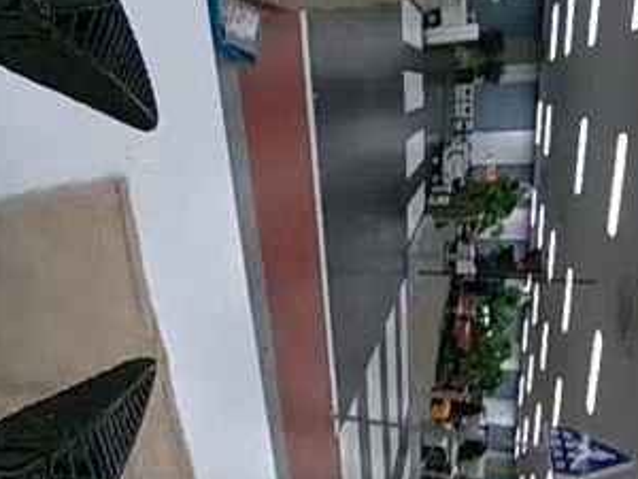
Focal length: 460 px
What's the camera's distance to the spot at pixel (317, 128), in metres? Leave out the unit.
3.151
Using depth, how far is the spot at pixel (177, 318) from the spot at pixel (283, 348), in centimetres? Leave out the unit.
230.6
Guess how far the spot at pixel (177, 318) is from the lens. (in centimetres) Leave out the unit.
43.4
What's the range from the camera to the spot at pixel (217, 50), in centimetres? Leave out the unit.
193.4
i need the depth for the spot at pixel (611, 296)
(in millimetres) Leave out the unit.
5636
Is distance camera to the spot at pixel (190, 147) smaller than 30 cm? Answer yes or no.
No
